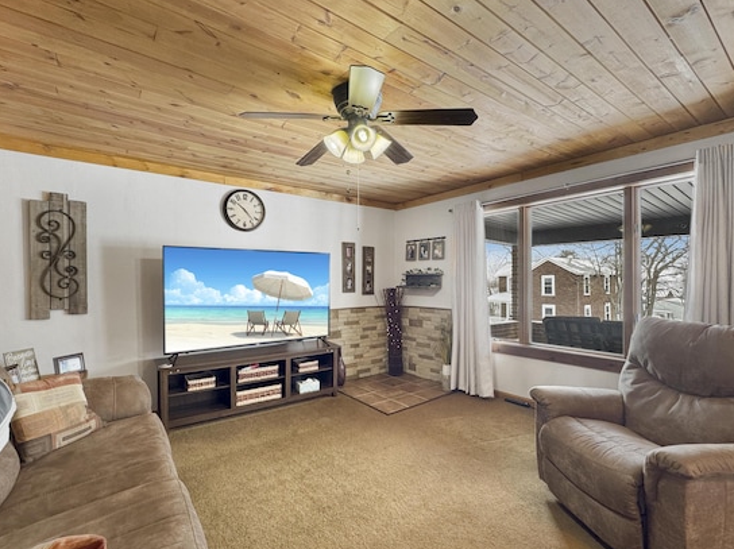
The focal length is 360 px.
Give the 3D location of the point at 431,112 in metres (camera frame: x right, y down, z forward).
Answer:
(0.30, -0.77, 1.79)

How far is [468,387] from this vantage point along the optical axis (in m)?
3.99

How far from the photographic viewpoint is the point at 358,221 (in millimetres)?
4787

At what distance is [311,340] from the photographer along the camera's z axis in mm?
4180

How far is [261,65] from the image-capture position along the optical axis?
185 cm

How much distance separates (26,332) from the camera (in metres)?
2.73

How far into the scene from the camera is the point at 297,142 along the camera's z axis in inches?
113

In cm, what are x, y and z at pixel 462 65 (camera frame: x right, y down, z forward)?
(48, -105, 190)

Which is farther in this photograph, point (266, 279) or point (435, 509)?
point (266, 279)

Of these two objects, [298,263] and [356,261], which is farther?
[356,261]

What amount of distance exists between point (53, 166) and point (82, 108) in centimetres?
98

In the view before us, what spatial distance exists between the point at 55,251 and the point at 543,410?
12.3 ft

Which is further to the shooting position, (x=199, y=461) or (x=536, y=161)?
(x=536, y=161)

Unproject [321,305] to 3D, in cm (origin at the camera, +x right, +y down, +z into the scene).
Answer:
(-51, 35, 397)

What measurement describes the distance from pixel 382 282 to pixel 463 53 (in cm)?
345

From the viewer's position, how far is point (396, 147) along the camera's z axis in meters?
2.17

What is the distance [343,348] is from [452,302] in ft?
4.80

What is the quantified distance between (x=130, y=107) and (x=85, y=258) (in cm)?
145

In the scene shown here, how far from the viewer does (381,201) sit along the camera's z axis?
497 centimetres

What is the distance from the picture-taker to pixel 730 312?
8.10 feet

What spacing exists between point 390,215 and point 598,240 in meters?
2.55

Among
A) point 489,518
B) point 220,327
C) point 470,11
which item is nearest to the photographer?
point 470,11

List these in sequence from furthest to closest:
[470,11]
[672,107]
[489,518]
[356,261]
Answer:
[356,261], [672,107], [489,518], [470,11]
